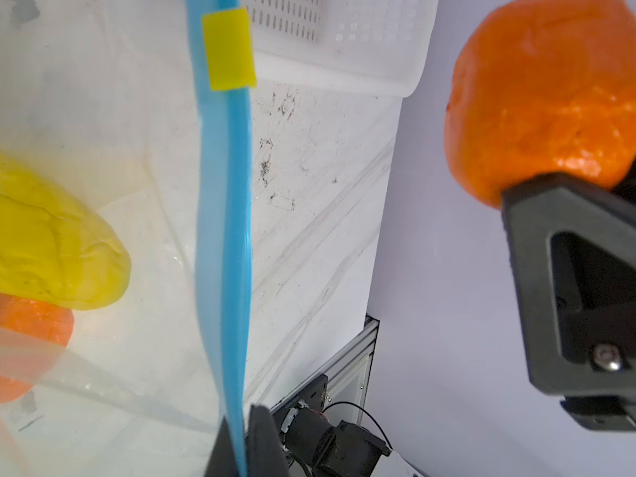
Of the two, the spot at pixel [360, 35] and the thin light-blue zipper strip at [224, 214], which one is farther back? The spot at pixel [360, 35].
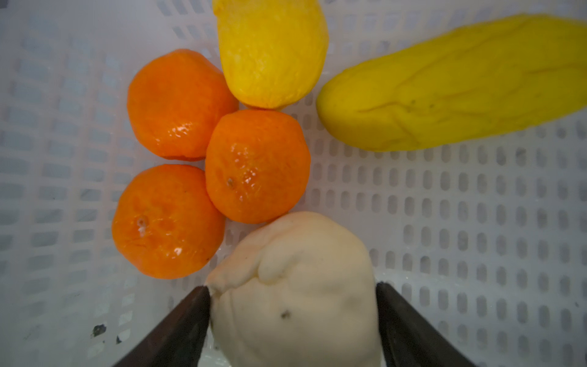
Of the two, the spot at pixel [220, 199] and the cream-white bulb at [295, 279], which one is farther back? The spot at pixel [220, 199].
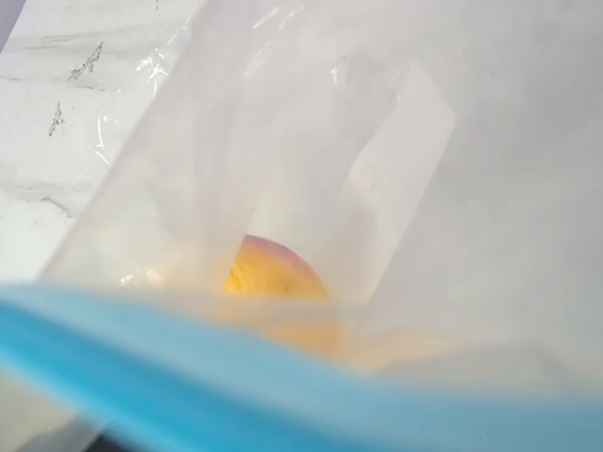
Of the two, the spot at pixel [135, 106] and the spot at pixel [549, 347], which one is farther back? The spot at pixel [135, 106].
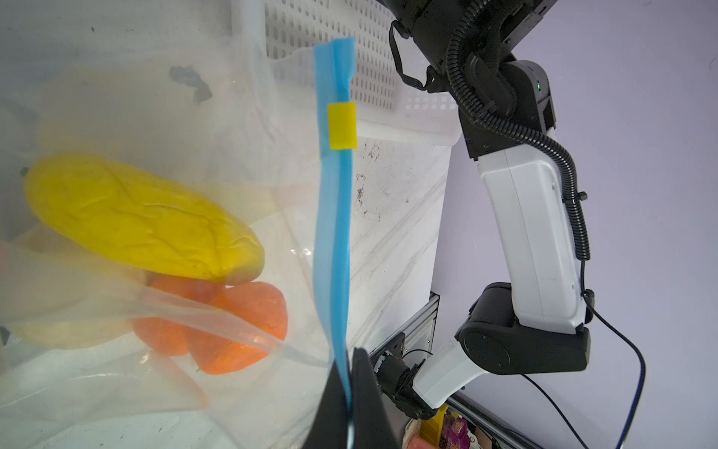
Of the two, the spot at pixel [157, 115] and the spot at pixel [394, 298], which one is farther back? The spot at pixel [394, 298].
